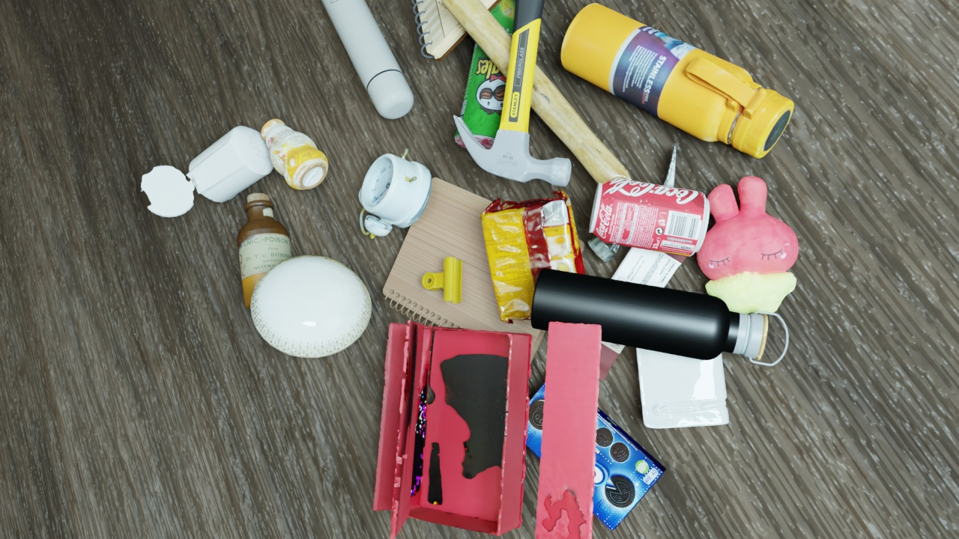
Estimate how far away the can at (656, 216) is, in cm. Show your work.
Edges: (592, 206), (707, 227)
Real size across the line of sight ≈ 11.4 cm
Size in the image = √((707 - 592)² + (227 - 206)²) = 117 px
Focal length ≈ 690 px
Depth = focal length × real size / size in the image = 690 × 11.4 / 117 = 67.2 cm
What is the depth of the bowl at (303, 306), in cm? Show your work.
Edges: (250, 306), (372, 306)
Real size across the line of sight ≈ 15.3 cm
Size in the image = 372 - 250 = 122 px
Depth = focal length × real size / size in the image = 690 × 15.3 / 122 = 86.5 cm
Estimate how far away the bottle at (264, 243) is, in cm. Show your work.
Edges: (261, 193), (248, 308)
Real size across the line of sight ≈ 15.7 cm
Size in the image = √((261 - 248)² + (308 - 193)²) = 116 px
Depth = focal length × real size / size in the image = 690 × 15.7 / 116 = 93.4 cm
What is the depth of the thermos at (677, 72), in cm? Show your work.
Edges: (568, 26), (782, 133)
Real size across the line of sight ≈ 24.0 cm
Size in the image = √((782 - 568)² + (133 - 26)²) = 239 px
Depth = focal length × real size / size in the image = 690 × 24.0 / 239 = 69.3 cm
